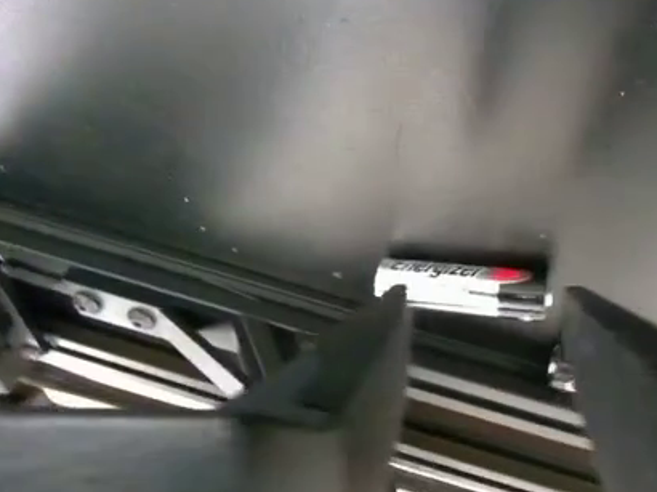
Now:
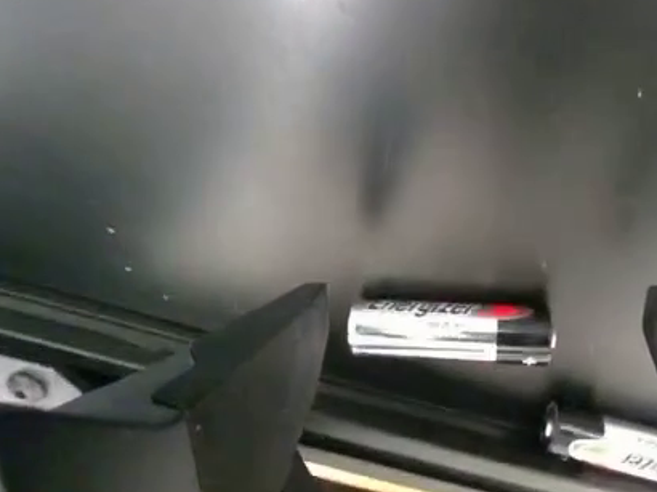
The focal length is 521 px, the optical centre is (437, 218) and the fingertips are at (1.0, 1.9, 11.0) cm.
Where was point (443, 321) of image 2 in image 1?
[453, 281]
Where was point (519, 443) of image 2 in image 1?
[530, 375]
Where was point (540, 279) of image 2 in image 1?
[544, 245]
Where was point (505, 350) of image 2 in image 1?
[505, 307]
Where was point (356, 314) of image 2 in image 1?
[381, 273]
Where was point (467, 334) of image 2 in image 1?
[473, 293]
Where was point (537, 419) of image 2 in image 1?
[545, 356]
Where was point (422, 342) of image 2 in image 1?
[435, 298]
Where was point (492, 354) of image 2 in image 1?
[494, 311]
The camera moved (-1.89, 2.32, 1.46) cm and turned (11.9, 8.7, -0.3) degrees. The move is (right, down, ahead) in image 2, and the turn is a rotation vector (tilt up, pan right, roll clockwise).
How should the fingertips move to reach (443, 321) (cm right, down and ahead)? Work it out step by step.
In image 1: (453, 281)
Lens distortion: small
With the camera's turn undone = (453, 281) rotated by (-11.9, -8.7, 0.3) degrees = (371, 396)
Disparity in y = 396 − 321 = 75 px
Pixels from centre = 396 − 218 = 178 px
Depth = (focal length × move down − pixels from centre × move ahead) / disparity = (521 × 2.32 − 178 × 1.46) / 75 = (1208.72 − 259.88) / 75 = 948.84 / 75 = 12.7 cm
Right of the camera = (x − centre x) × depth / focal length = (443 − 437) × 12.7 / 521 = 0.1 cm
Down from the camera = (y − centre y) × depth / focal length = (321 − 218) × 12.7 / 521 = 2.5 cm
Offset = (right, down, depth) − fingertips = (0.1, 2.5, 12.7) − (1.0, 1.9, 11.0) = (-0.9, 0.6, 1.7) cm
Would closing now pinch that exact spot? maybe
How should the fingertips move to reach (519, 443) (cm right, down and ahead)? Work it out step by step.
In image 1: (530, 375)
Lens distortion: small
With the camera's turn undone = (530, 375) rotated by (-11.9, -8.7, 0.3) degrees = (453, 500)
Disparity in x = 453 − 519 = -66 px
Pixels from centre = 453 − 437 = 16 px
Depth = (focal length × move right − pixels from centre × move ahead) / disparity = (521 × (-1.89) − 16 × 1.46) / (-66) = (-984.69 − 23.36) / (-66) = -1008.05 / (-66) = 15.3 cm
Right of the camera = (x − centre x) × depth / focal length = (519 − 437) × 15.3 / 521 = 2.4 cm
Down from the camera = (y − centre y) × depth / focal length = (443 − 218) × 15.3 / 521 = 6.6 cm
Offset = (right, down, depth) − fingertips = (2.4, 6.6, 15.3) − (1.0, 1.9, 11.0) = (1.4, 4.7, 4.3) cm
Would closing now pinch that exact spot? no
